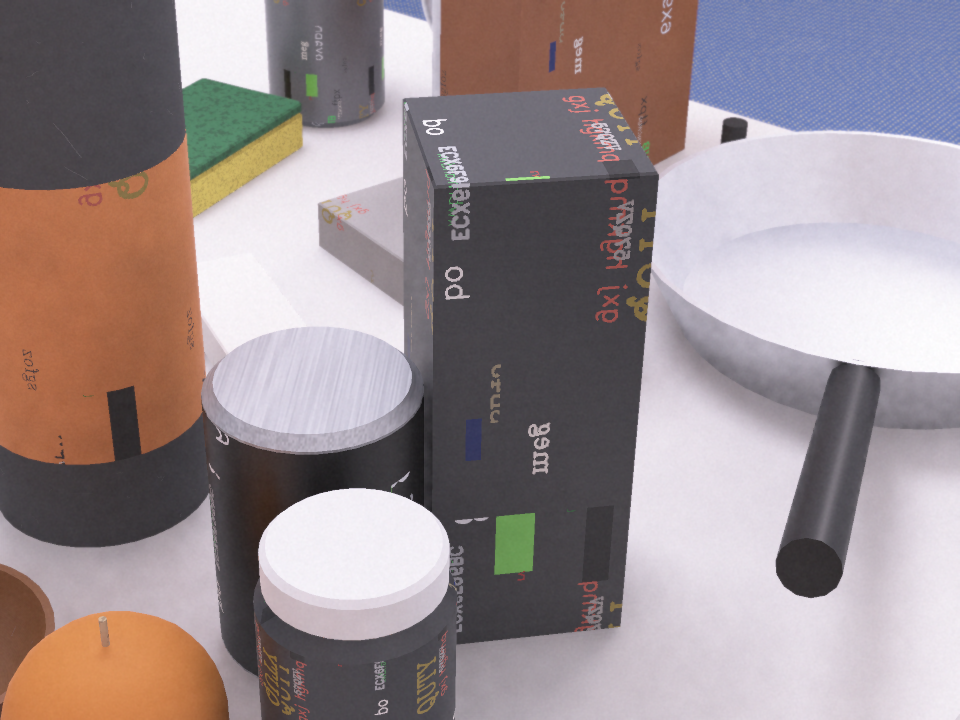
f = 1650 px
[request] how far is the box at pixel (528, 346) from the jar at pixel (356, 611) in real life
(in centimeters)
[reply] 11.9 centimeters
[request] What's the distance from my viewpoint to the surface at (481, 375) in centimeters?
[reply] 53.9 centimeters
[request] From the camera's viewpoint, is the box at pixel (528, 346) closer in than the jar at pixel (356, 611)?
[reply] nope
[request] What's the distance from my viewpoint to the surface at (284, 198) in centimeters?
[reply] 90.2 centimeters
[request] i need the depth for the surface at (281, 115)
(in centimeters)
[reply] 92.6 centimeters
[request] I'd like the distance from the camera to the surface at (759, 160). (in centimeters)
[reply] 87.2 centimeters
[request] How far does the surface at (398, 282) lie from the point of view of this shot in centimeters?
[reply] 80.1 centimeters
